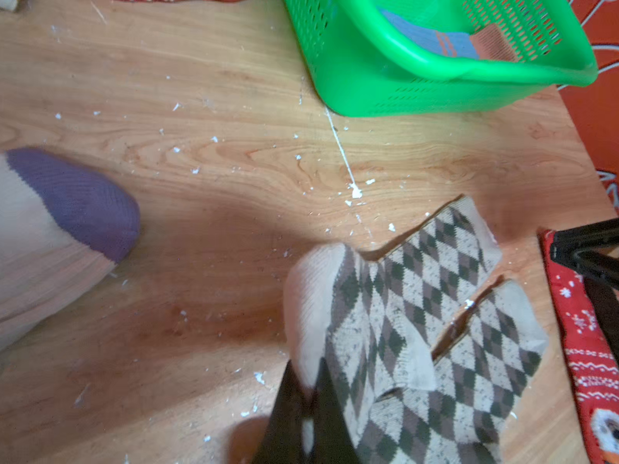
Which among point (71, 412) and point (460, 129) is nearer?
point (71, 412)

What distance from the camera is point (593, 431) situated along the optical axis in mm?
260

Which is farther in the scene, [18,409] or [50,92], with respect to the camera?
[50,92]

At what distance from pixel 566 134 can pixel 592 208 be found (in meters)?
0.135

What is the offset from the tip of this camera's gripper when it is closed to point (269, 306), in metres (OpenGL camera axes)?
(-0.024, 0.003, -0.072)

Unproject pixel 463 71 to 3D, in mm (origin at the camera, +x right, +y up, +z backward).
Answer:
(98, 95, -164)

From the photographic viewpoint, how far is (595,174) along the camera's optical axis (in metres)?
0.468

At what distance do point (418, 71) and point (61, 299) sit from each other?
221 millimetres

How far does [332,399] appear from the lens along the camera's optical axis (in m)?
0.075

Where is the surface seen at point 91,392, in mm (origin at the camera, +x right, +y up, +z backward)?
(-104, -72, -124)

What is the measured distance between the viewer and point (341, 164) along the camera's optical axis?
0.745ft

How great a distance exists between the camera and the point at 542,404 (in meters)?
0.251

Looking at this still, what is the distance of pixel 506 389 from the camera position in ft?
0.748

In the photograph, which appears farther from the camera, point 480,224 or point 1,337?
point 480,224

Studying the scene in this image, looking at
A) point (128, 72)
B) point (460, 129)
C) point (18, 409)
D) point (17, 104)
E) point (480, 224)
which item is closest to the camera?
point (18, 409)

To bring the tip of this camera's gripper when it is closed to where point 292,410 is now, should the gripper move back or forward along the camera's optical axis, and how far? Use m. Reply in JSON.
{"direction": "back", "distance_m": 0.026}

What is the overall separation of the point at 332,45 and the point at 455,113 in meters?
0.224

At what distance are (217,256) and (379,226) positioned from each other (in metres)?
0.136

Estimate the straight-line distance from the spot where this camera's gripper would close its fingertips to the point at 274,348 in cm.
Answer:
7.3

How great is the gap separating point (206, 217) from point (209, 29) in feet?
0.491

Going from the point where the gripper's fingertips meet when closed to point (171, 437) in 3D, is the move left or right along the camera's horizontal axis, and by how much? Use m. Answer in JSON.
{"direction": "left", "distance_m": 0.068}

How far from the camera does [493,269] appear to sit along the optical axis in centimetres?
27.5

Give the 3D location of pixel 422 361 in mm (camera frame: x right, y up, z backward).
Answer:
(83, -90, -197)

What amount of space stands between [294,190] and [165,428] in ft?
0.502

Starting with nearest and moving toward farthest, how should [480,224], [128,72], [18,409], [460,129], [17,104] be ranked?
[18,409]
[17,104]
[128,72]
[480,224]
[460,129]

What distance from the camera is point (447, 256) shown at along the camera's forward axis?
0.244 m

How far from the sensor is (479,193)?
30.3 centimetres
